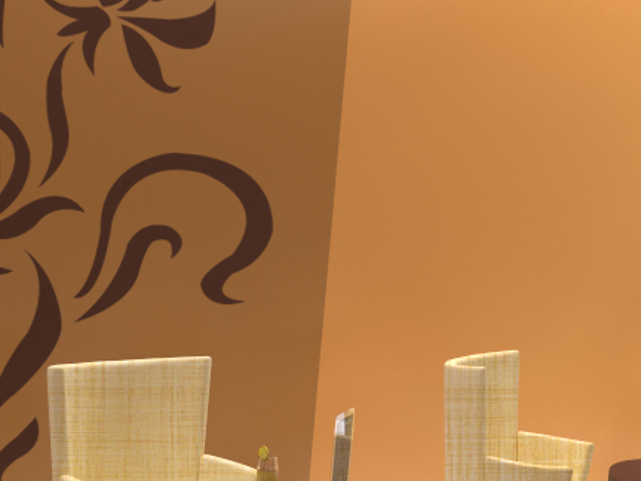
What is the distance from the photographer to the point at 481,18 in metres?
6.22

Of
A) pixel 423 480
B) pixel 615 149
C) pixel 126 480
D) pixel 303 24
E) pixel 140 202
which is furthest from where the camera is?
pixel 615 149

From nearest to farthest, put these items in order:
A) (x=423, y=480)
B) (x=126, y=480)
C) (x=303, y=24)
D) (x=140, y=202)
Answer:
(x=126, y=480), (x=140, y=202), (x=303, y=24), (x=423, y=480)

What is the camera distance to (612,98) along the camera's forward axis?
6.90 meters

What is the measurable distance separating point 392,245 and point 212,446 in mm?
1260

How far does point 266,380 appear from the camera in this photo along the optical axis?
5.57 metres

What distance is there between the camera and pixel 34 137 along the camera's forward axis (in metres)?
4.75

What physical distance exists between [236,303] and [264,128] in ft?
2.41

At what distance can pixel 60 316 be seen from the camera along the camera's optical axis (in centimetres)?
489

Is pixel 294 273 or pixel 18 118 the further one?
pixel 294 273

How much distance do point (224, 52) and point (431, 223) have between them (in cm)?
141

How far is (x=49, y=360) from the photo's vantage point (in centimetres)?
487

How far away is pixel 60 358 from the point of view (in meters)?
4.90

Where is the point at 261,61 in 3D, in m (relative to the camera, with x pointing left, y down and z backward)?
(0.24, -0.73, -5.40)

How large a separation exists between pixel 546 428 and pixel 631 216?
1232 mm

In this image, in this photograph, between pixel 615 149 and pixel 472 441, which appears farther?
pixel 615 149

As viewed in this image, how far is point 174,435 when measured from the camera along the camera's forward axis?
462 centimetres

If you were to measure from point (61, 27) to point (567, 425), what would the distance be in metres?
3.54

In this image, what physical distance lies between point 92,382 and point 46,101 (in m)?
1.06

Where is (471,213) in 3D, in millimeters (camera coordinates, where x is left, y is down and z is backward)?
(-711, -130, -6295)

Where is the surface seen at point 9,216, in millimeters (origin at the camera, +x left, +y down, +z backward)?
(1126, -89, -4710)

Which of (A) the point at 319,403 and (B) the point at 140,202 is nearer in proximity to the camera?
(B) the point at 140,202

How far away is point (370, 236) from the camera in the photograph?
588cm
